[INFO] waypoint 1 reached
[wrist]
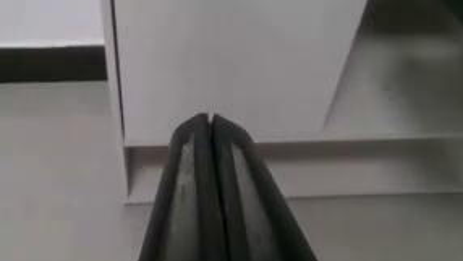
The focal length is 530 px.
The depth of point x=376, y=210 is 67.9 cm.
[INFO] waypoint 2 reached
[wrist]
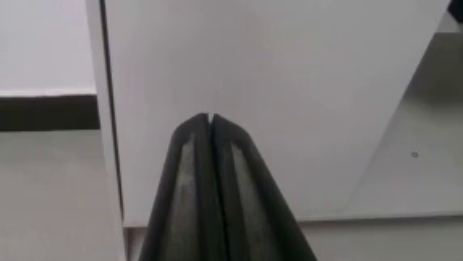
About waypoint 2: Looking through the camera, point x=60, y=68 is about 59.9 cm away.
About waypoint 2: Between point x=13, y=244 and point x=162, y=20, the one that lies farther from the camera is point x=13, y=244.
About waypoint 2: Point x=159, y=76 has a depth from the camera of 33.6 cm.
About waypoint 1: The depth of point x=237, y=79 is 49.3 cm.
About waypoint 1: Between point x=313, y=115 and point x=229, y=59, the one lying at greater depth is point x=313, y=115.
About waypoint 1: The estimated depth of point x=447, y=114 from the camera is 61.3 cm.
